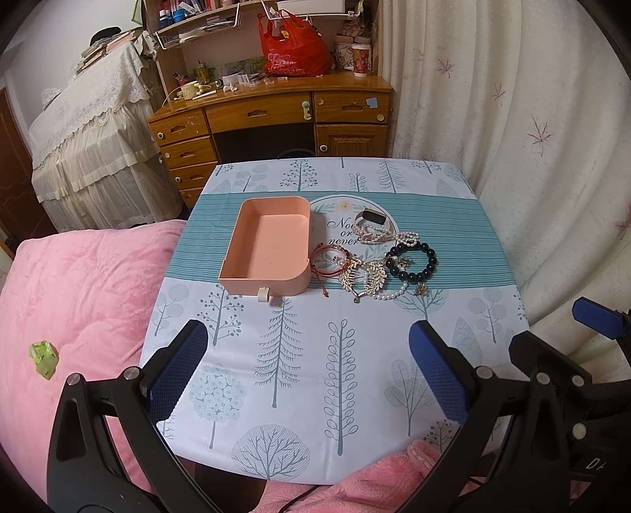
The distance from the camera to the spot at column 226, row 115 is 953 millimetres.
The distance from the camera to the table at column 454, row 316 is 322 millimetres.
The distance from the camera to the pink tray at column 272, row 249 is 427 millimetres.
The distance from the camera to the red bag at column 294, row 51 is 828 millimetres.
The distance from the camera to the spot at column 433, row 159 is 723 millimetres.
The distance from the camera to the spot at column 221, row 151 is 1137 millimetres.
